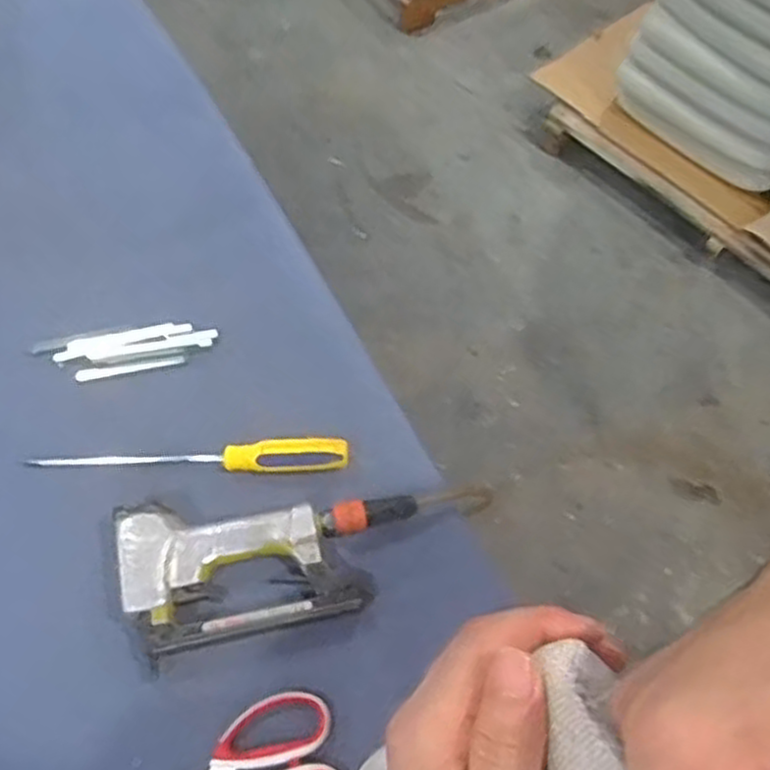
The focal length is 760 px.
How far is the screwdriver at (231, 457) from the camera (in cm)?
70.1
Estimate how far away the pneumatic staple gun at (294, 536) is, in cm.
65.6
